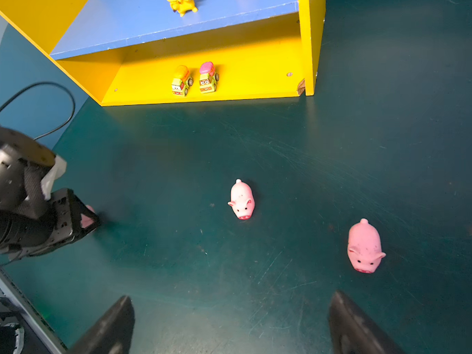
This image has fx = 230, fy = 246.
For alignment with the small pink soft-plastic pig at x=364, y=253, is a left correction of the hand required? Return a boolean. False
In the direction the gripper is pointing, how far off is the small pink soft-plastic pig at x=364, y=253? 0.124 m in the pointing direction.
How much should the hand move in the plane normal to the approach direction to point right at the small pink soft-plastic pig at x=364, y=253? It's 0.147 m to the right and 0.087 m down.
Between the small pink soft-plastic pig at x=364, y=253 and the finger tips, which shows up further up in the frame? In the frame, the small pink soft-plastic pig at x=364, y=253 appears further up.
